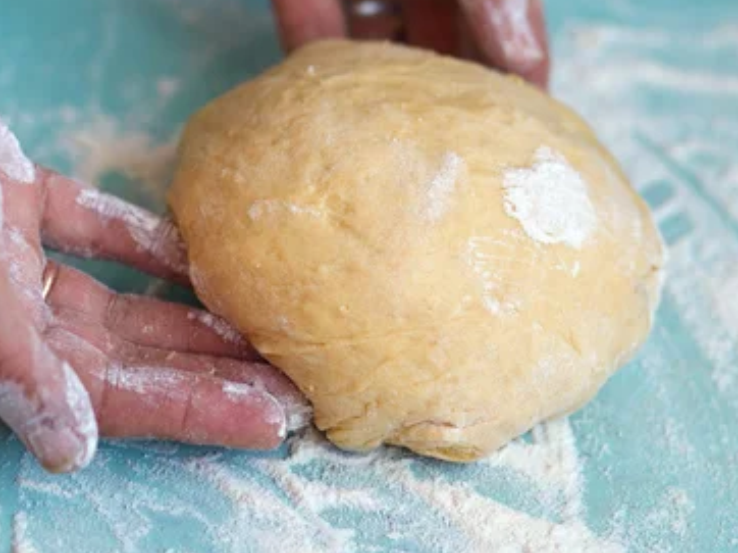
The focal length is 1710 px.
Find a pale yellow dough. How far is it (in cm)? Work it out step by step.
Pixel: (414, 245)
Opposite edges: (182, 139), (639, 343)
Apparent size = √((639 - 182)² + (343 - 139)²) = 500 px
Actual size ≈ 16.0 cm
Distance from the camera = focal length · actual size / apparent size = 1710 · 16.0 / 500 = 54.7 cm
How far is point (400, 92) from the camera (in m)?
0.58
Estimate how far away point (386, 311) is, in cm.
53.1
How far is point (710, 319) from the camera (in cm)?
63.8
